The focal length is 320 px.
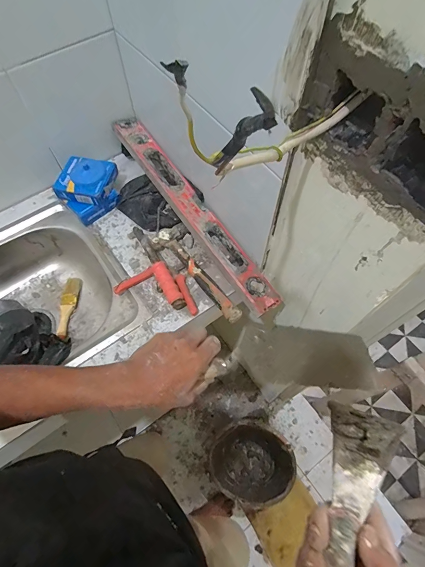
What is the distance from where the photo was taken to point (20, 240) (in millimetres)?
766

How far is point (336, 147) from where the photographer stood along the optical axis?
1.188 feet

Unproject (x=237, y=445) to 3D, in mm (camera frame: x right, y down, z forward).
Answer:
(100, 645, 1272)

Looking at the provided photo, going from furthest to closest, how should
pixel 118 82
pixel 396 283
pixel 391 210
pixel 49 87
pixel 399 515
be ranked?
1. pixel 399 515
2. pixel 118 82
3. pixel 49 87
4. pixel 396 283
5. pixel 391 210

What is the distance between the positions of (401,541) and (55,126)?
5.615 ft

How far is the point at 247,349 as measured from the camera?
0.42 metres

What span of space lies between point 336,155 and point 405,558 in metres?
1.42

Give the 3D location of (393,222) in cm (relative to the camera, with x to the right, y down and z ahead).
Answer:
(19.9, -6.6, 35.3)

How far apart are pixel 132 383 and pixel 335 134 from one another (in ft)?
1.19

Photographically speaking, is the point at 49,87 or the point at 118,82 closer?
the point at 49,87

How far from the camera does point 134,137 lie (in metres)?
0.77

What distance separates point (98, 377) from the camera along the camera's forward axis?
37.4cm

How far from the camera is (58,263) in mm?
827

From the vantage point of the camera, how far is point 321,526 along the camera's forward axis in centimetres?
28.5

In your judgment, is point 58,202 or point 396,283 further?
point 58,202

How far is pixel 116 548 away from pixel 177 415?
1098 mm

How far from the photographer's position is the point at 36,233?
0.77 metres

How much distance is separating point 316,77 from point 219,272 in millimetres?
413

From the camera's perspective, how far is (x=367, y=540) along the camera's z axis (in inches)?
10.77

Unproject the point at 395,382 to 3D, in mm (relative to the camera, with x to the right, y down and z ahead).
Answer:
(583, 316, 1021)

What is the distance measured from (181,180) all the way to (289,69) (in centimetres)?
42.2

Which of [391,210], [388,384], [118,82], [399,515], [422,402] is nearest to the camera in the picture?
[391,210]

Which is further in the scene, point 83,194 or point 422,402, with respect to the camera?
point 422,402
